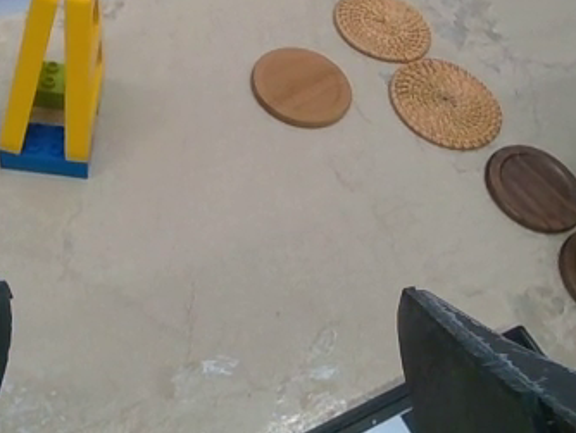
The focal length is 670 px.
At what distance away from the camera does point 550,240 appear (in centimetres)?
57.2

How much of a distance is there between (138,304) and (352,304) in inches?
6.00

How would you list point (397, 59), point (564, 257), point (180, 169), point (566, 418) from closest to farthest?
point (566, 418) < point (180, 169) < point (564, 257) < point (397, 59)

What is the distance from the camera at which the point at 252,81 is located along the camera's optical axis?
585mm

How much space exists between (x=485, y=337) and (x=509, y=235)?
0.47m

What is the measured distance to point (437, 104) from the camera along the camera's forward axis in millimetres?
624

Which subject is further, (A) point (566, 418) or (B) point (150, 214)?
(B) point (150, 214)

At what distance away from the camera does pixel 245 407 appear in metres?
0.43

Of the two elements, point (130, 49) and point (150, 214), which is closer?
point (150, 214)

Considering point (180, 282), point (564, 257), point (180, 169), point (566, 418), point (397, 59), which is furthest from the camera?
point (397, 59)

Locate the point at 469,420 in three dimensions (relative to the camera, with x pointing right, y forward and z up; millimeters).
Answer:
(28, 108, -32)

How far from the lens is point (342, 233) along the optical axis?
1.716 feet

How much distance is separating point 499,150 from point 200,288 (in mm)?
303

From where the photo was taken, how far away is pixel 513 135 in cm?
63.2

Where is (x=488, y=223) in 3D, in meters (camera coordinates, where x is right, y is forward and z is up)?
(0.164, 0.566, -0.005)

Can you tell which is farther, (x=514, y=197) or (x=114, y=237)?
(x=514, y=197)

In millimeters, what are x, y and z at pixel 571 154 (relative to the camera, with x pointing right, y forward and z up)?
(261, 637, 58)

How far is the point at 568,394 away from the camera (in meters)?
0.09

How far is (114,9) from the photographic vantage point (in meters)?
0.59

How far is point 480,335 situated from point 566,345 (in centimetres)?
44.7

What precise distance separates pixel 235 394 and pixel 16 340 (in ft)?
0.47

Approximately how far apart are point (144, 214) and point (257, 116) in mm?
140

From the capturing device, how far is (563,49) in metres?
0.73
